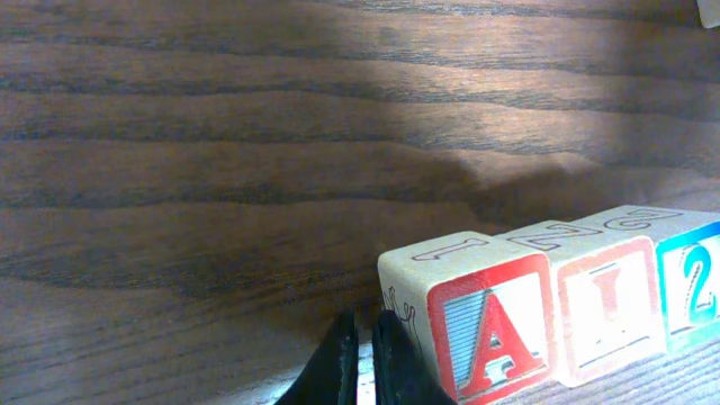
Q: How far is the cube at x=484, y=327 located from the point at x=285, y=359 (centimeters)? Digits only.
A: 5.1
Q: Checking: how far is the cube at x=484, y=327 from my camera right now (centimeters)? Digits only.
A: 7.4
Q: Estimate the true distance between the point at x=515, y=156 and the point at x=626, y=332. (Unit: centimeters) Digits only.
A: 5.3
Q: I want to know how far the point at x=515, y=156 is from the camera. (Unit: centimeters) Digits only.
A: 10.8
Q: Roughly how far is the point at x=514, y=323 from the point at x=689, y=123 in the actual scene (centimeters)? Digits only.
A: 11.2
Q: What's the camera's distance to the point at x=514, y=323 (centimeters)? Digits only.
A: 7.6
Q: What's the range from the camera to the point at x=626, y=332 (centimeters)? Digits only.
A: 8.6
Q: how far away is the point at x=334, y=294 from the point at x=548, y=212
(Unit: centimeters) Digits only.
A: 7.0
